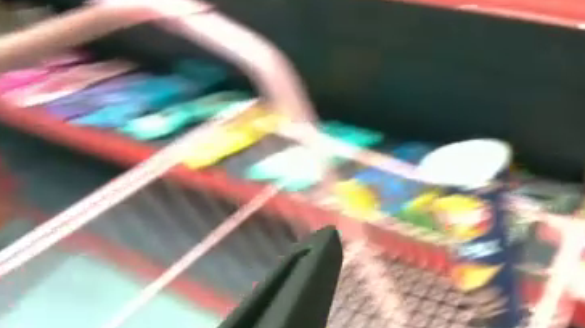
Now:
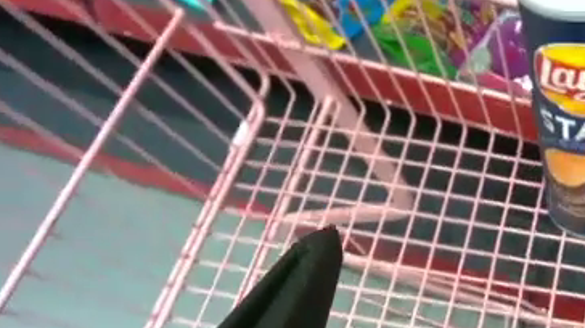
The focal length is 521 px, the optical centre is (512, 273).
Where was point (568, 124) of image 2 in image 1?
[460, 247]
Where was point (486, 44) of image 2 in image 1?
hidden
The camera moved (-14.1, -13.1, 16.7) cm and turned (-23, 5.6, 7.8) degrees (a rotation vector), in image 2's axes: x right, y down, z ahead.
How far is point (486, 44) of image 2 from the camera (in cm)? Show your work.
In image 1: hidden, so can't triangulate
Depth by eye ≈ 57.4 cm
